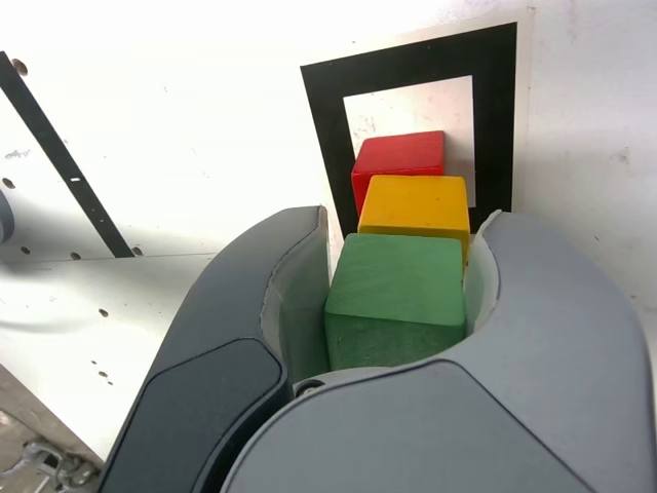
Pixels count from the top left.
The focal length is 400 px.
What is the depth value of the yellow cube seen at x=412, y=205?
155 millimeters
I'd like the distance from the camera to the red cube seen at x=399, y=158.
184 millimeters
Verify: pixel x=501, y=108 has smaller depth from the camera than pixel x=635, y=273.
yes
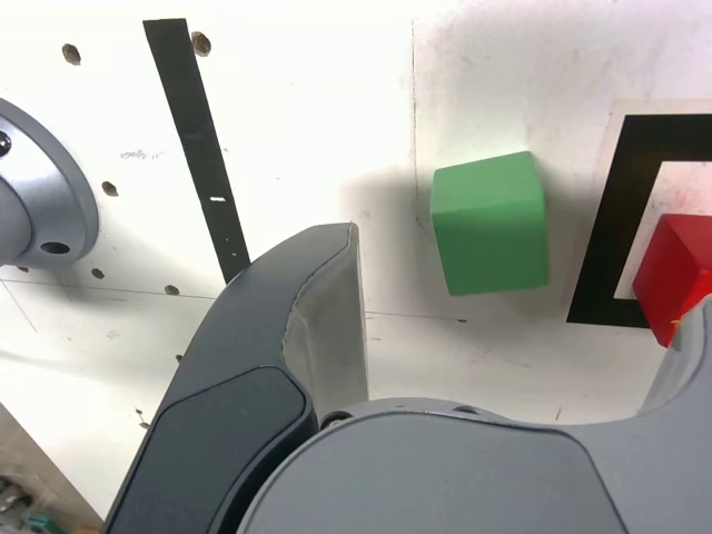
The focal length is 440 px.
What is the depth value of pixel x=101, y=304?
293 millimeters
I'd like the distance from the camera to the strip seen at x=201, y=156.
210 millimeters
Verify: the green cube seen at x=490, y=223 has smaller depth from the camera than pixel x=48, y=142.
yes
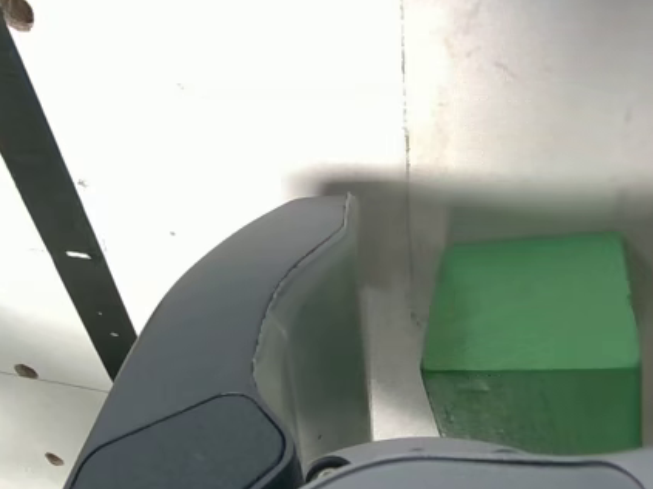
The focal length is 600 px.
What is the depth value of the green cube seen at x=531, y=324?
116 millimeters
I'd like the distance from the camera to pixel x=521, y=249.
134 millimeters
Verify: pixel x=564, y=363 has smaller depth from the camera than pixel x=247, y=173.
yes
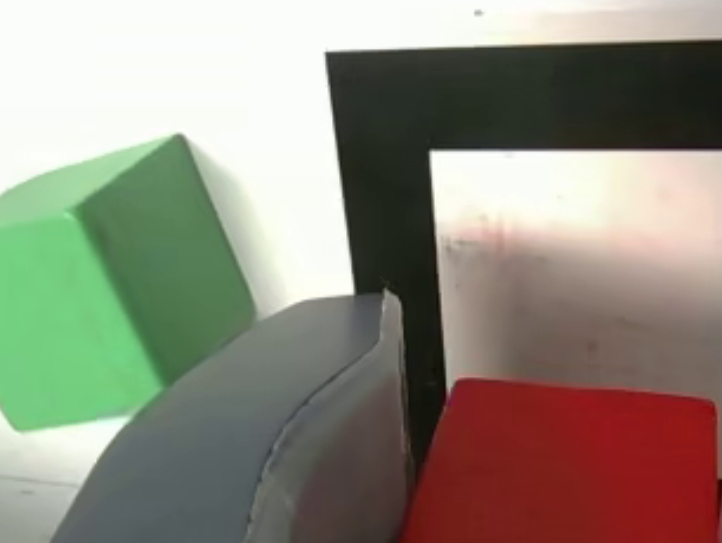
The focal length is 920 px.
What is the depth value of the red cube seen at x=569, y=513?
116 millimeters
I'd like the distance from the camera to pixel x=46, y=338.
169 millimeters
